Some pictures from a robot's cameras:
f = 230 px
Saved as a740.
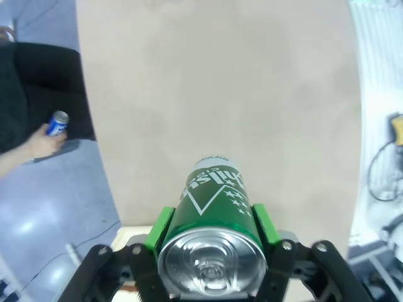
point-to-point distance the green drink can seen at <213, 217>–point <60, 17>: 172.8cm
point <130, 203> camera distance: 51.4cm
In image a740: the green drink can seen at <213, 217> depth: 10.3cm
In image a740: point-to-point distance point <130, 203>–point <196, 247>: 45.2cm
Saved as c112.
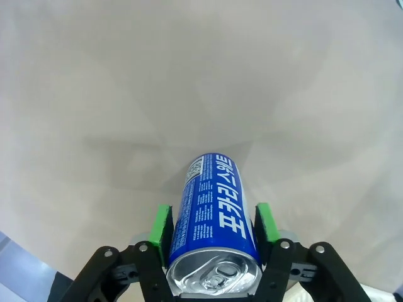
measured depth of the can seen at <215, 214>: 11.9cm
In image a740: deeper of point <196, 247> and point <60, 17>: Point <60, 17>
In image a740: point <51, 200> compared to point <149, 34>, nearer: Point <149, 34>
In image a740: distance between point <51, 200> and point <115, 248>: 151.9cm
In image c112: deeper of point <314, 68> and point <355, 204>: Point <355, 204>
